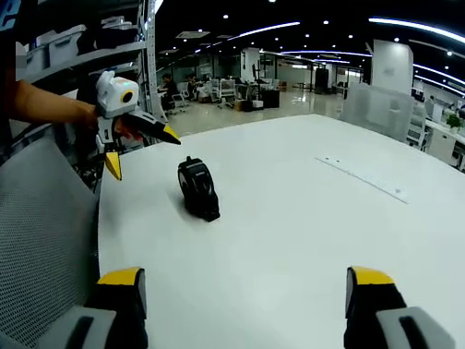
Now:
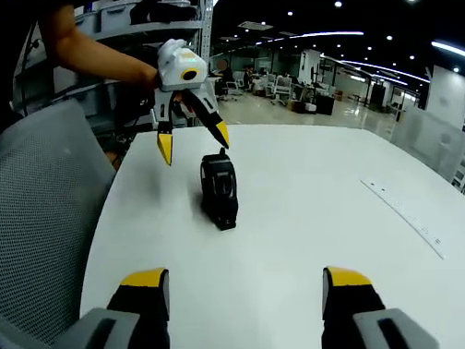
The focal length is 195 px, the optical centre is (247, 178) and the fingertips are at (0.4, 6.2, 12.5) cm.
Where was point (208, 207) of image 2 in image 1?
[191, 207]
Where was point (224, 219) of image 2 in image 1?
[209, 212]
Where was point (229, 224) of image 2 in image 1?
[215, 214]
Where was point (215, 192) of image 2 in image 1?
[197, 190]
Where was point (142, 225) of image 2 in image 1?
[137, 237]
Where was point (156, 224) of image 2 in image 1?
[148, 233]
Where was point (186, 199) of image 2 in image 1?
[170, 205]
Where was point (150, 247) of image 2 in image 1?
[147, 254]
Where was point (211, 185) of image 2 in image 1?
[192, 185]
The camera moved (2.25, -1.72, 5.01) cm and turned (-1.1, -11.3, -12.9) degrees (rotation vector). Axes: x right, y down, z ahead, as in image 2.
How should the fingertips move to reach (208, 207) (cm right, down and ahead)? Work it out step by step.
Same point in image 1: (191, 207)
Lens distortion: small
Corrected for the turn = (191, 207) rotated by (1.1, 11.3, 12.9) degrees = (226, 194)
Shift in x = 226 - 208 = 18 px
Pixels from centre = 226 - 247 = -21 px
Depth = (focal length × move right - pixels from centre × move ahead) / shift = (195 × 2.25 - (-21) × 5.01) / 18 = (438.75 - (-105.21)) / 18 = 543.96 / 18 = 30.2 cm
Right of the camera ≈ -6.3 cm
Down from the camera ≈ 4.6 cm
From the fingertips = (right, down, depth) - fingertips = (-6.3, 4.6, 30.2) - (0.4, 6.2, 12.5) = (-6.7, -1.6, 17.7) cm
Between the fingers? no
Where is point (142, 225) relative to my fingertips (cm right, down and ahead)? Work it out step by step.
Same point in image 1: (137, 237)
Lens distortion: too large to triangulate
Estimated depth ≈ 26.4 cm
Right of the camera ≈ -16.3 cm
Down from the camera ≈ 7.4 cm
From the fingertips = (right, down, depth) - fingertips = (-16.3, 7.4, 26.4) - (0.4, 6.2, 12.5) = (-16.7, 1.2, 13.9) cm
Between the fingers? no
